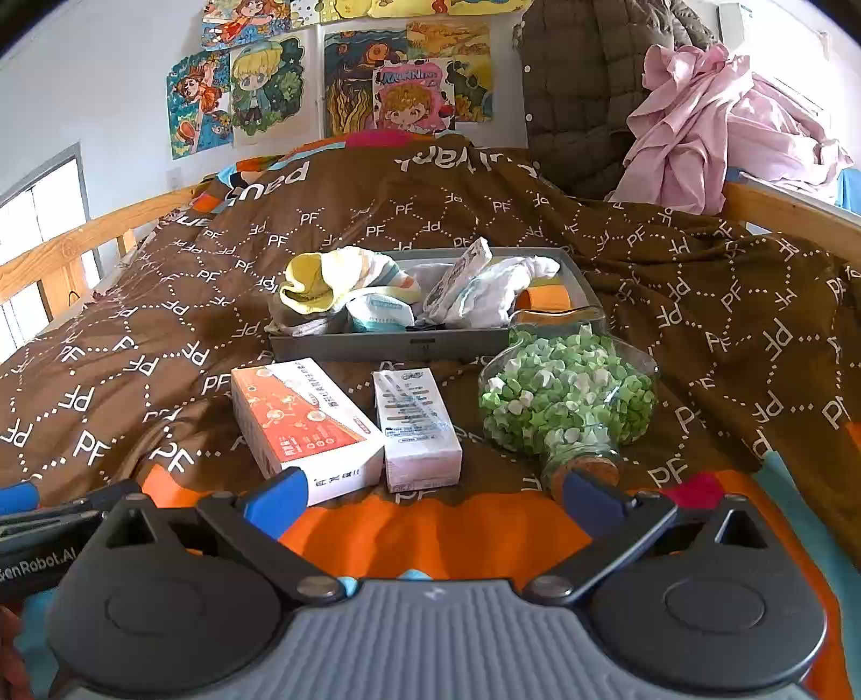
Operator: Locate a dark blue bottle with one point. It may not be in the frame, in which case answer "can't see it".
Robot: can't see it
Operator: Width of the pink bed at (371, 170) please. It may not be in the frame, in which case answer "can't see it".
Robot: can't see it
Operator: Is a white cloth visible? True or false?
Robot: True
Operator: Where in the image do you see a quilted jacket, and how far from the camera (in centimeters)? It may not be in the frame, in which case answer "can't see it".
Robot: (581, 92), 68.6 centimeters
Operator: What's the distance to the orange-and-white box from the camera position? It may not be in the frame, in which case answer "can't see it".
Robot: ~26.2 centimeters
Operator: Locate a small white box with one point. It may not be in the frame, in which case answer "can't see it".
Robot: (417, 423)
